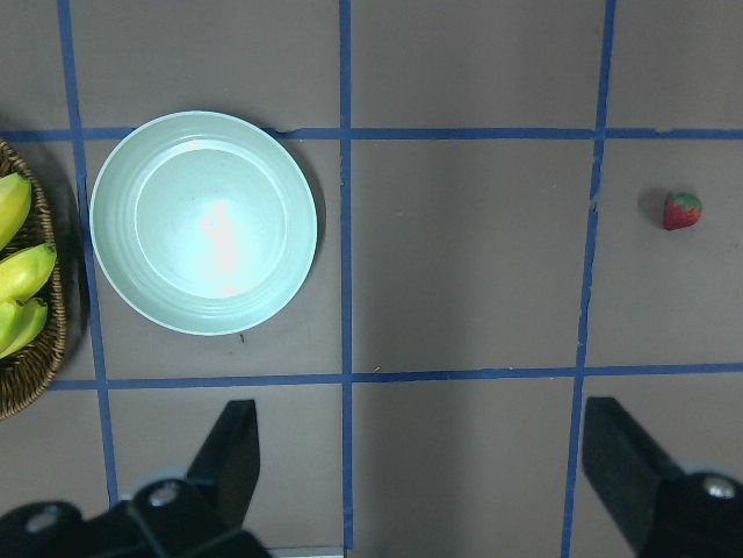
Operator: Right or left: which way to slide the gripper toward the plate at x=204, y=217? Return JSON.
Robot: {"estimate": "left"}
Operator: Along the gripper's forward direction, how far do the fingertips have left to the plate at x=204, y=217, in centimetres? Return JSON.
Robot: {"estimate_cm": 34.2}
